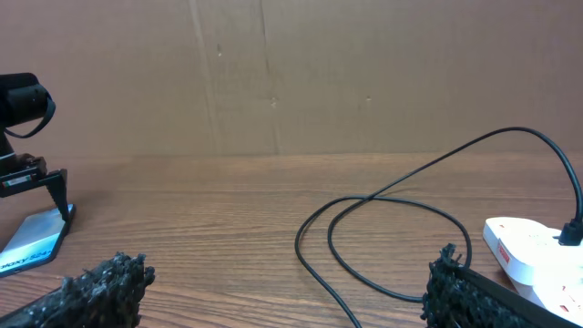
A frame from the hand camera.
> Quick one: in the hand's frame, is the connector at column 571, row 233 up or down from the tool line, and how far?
Move the gripper 9.1 centimetres down.
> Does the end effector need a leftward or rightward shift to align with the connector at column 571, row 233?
Confirmed: right.
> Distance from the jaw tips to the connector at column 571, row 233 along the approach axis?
13.7 centimetres along the approach axis.
